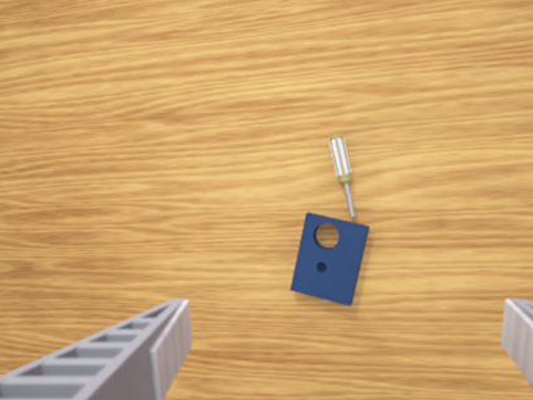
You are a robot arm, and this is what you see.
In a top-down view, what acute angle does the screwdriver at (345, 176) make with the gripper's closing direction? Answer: 77 deg
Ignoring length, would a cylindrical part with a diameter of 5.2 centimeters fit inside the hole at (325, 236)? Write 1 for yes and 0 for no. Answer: 0
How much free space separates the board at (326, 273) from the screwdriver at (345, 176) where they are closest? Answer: 0.5 centimeters
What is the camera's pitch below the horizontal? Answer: 71 deg
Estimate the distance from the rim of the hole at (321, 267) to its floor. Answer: 0.8 centimeters
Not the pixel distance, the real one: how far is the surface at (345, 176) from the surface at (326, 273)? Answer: 10.4 centimeters
